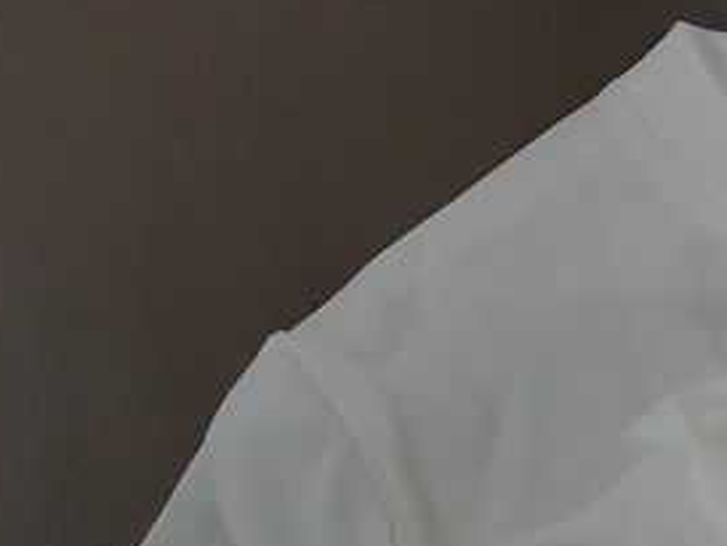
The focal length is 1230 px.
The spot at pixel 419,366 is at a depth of 31.7 centimetres.
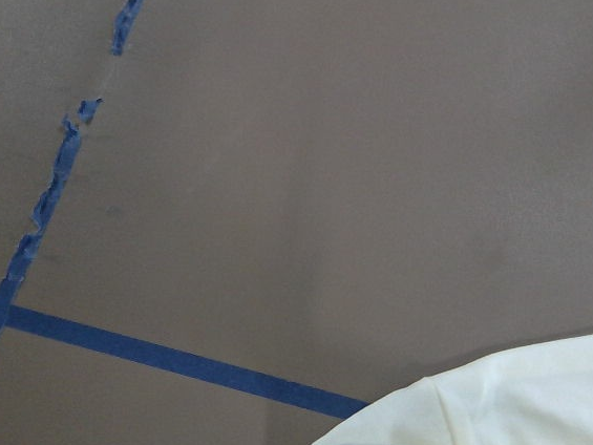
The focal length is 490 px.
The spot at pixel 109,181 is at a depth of 24.6 centimetres.
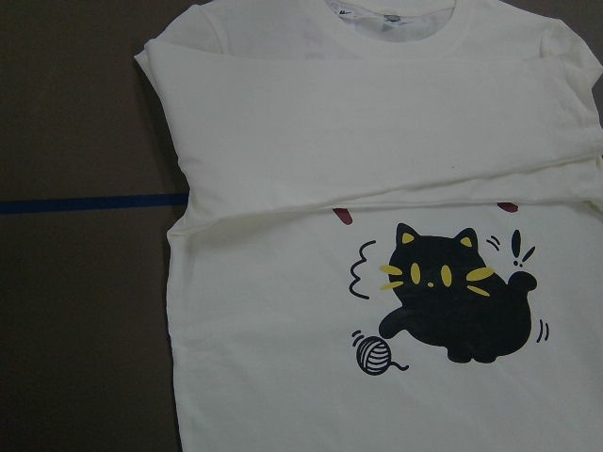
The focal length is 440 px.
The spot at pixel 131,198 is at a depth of 35.3 centimetres.
